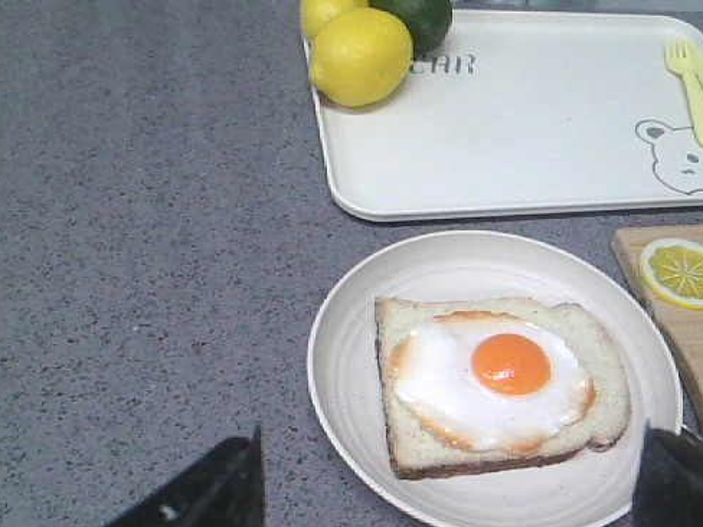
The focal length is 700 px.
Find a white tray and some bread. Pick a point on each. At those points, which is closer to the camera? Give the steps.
White tray: at (539, 111), depth ≈ 57.6 cm
Bread: at (418, 452), depth ≈ 34.3 cm
Comparison: 34.3 < 57.6
Closer: bread
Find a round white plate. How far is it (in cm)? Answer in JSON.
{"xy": [571, 497], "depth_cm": 35.3}
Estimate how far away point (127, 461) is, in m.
0.337
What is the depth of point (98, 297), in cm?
39.7
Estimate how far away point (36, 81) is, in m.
0.514
